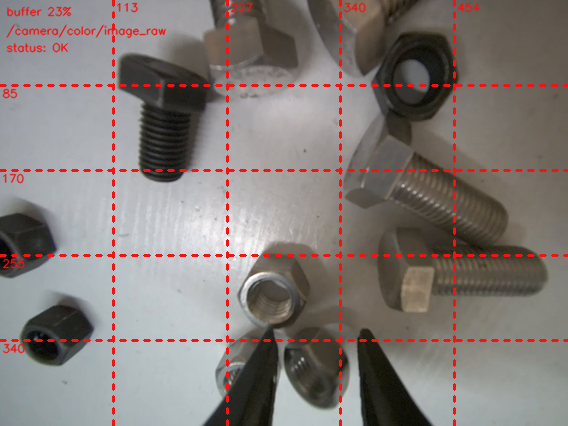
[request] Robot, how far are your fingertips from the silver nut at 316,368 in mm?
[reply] approx 7mm
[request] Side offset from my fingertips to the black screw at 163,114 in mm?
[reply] 46mm left, approximately.
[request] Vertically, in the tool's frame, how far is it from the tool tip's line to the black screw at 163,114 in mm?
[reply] That's 80mm up, gripper frame.
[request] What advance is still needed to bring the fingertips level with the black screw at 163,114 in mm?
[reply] Around 15mm to go.
